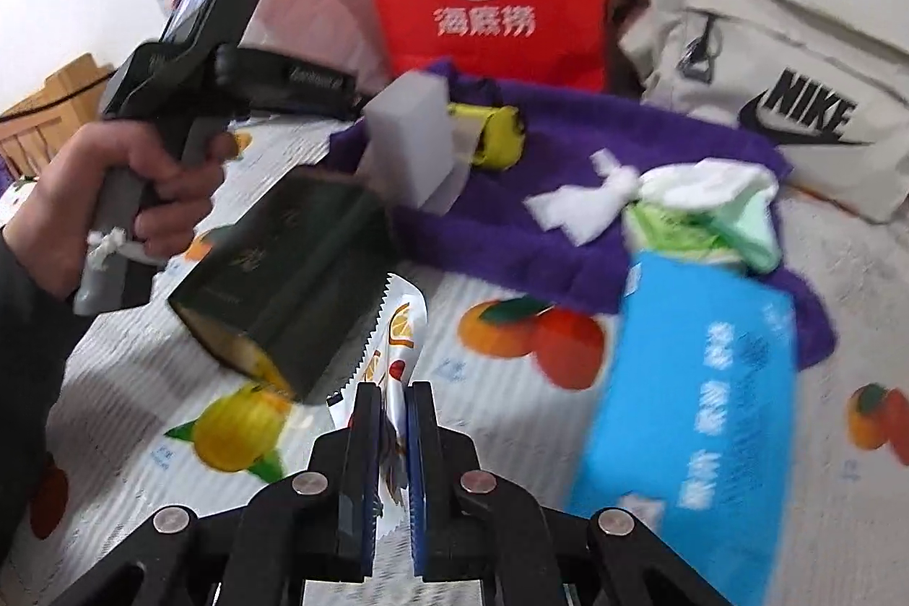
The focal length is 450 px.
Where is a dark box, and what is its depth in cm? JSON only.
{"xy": [277, 294], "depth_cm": 20.3}
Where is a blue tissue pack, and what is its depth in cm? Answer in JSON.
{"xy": [691, 438], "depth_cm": 12.2}
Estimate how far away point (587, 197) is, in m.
0.273
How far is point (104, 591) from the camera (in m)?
0.044
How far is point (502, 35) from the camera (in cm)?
36.4
